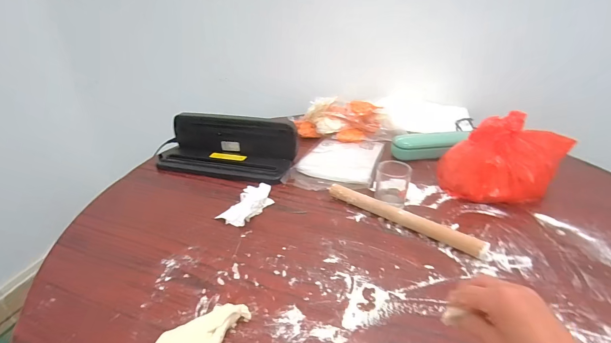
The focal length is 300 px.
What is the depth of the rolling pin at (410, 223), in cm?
55.3
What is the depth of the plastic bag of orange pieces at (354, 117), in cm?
90.1
